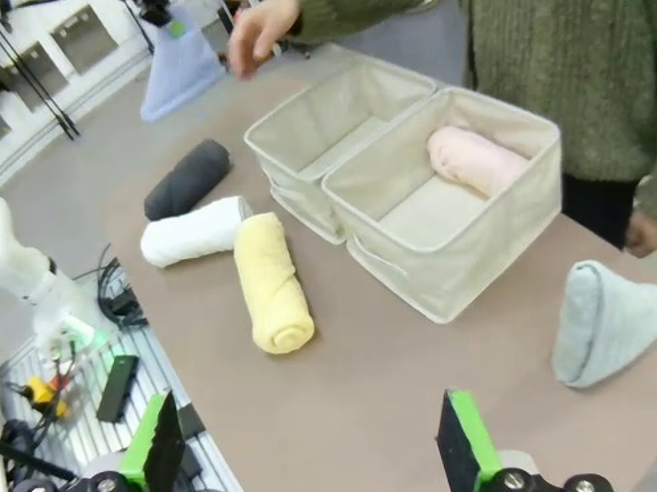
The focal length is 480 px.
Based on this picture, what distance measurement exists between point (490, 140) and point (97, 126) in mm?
3656

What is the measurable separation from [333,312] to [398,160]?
0.25 meters

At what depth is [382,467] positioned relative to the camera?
0.53 m

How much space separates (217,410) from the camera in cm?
64.4

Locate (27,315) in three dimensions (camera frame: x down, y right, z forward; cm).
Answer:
(37.6, -169.9, 232.8)

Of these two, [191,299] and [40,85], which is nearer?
[191,299]

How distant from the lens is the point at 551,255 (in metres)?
0.63

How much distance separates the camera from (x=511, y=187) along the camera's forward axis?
0.54 m

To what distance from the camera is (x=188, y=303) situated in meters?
0.79

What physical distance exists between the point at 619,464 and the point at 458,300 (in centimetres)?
29.2

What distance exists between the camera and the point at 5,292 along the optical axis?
255.6cm

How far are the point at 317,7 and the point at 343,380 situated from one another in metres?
0.55

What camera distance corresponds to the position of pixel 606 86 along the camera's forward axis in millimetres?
556

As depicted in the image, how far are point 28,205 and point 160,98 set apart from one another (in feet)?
9.93

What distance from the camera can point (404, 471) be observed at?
1.693 feet

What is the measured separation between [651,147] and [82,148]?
3.74 m

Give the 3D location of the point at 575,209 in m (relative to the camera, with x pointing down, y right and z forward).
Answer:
(-0.066, 0.422, 0.748)

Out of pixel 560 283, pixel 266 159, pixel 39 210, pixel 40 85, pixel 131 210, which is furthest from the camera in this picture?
pixel 40 85

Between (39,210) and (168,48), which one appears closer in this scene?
(168,48)

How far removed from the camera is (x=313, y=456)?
0.56 metres

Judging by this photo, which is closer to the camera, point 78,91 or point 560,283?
point 560,283

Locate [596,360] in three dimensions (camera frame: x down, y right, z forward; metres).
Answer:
(0.118, 0.289, 0.451)

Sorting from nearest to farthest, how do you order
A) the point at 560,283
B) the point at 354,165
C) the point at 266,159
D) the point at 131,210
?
the point at 560,283 < the point at 354,165 < the point at 266,159 < the point at 131,210
